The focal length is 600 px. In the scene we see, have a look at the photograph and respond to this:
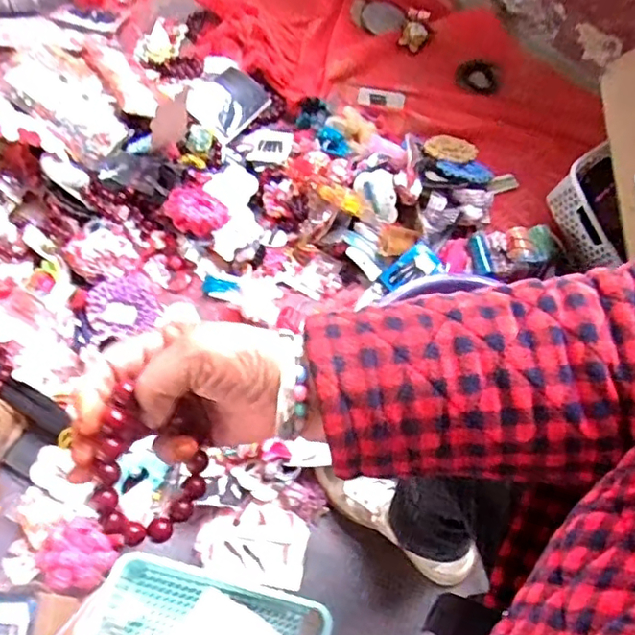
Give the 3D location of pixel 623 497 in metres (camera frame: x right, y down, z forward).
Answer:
(0.139, 0.082, 0.257)

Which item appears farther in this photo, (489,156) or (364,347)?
(489,156)

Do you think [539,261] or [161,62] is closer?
[539,261]

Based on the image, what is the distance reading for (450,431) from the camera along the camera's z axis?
31.2 centimetres

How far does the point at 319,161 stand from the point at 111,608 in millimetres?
710

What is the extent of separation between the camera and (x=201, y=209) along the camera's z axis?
95.4cm

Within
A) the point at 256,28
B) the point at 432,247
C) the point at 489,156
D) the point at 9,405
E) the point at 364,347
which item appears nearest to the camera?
the point at 364,347

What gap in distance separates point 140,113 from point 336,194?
1.149 feet

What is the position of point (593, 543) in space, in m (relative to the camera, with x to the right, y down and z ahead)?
(0.124, 0.101, 0.253)

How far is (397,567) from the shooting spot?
29.56 inches

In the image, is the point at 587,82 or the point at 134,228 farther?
the point at 587,82

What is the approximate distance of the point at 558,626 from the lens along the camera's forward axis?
0.231m

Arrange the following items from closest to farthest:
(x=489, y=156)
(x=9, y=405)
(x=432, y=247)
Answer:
(x=9, y=405), (x=432, y=247), (x=489, y=156)

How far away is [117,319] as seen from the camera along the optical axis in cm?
91.6

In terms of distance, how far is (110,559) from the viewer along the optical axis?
2.437ft

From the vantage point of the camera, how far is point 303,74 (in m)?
1.223

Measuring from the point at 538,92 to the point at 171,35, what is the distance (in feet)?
2.448

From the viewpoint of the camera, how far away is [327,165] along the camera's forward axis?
0.991 meters

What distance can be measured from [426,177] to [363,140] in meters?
0.159

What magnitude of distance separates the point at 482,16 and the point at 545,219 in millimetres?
386

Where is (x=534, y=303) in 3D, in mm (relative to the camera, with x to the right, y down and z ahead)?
(119, -7, 320)

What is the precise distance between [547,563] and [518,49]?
106.1cm

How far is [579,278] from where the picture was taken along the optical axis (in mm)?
336
